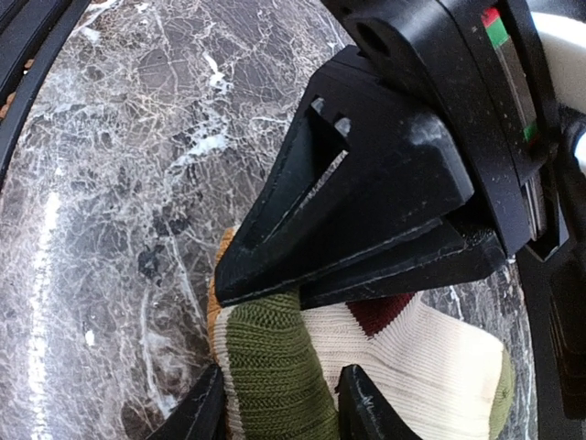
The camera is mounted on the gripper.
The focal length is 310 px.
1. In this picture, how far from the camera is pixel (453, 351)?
0.140 m.
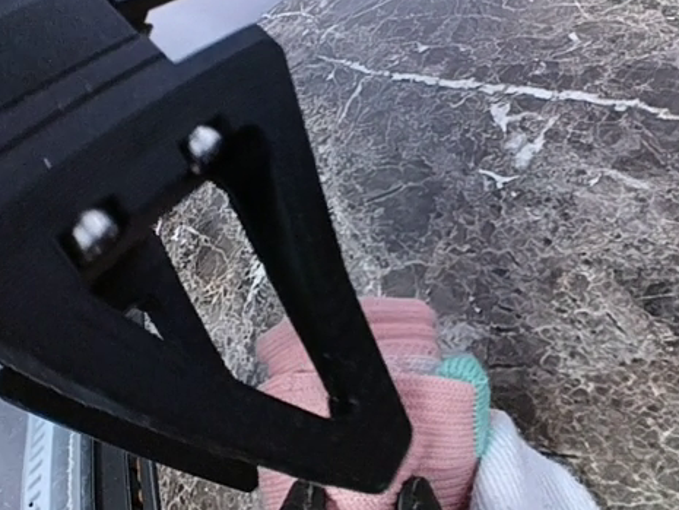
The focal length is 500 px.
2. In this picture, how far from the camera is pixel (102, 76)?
0.061 m.
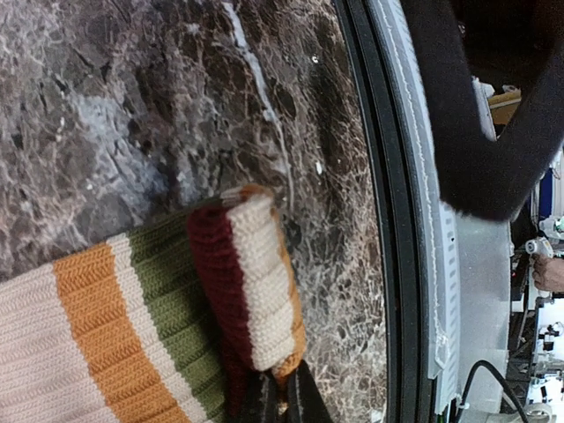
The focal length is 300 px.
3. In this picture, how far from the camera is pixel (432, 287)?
0.191 m.
